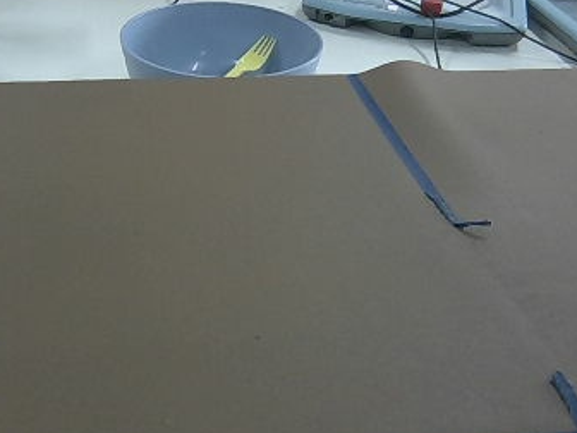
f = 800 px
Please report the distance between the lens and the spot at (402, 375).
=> approx. 15.9in
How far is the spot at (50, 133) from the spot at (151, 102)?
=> approx. 3.5in
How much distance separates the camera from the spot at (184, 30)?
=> approx. 32.5in
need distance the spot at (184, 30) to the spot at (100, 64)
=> approx. 5.8in
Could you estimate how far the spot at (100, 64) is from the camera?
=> approx. 36.2in
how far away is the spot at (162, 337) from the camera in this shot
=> approx. 16.1in
